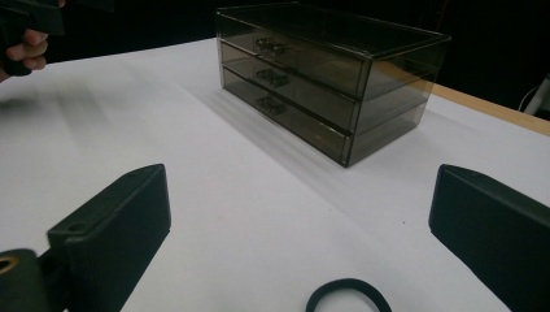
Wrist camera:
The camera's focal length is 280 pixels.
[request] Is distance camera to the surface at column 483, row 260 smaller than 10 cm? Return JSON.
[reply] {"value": true}
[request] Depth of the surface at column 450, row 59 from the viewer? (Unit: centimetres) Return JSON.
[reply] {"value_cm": 161.3}
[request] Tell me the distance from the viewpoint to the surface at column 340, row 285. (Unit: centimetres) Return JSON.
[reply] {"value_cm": 17.1}
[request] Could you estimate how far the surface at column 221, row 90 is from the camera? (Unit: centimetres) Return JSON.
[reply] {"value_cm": 40.9}
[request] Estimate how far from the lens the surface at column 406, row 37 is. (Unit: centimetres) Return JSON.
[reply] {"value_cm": 29.7}
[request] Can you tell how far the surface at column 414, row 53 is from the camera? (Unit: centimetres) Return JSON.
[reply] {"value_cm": 24.6}
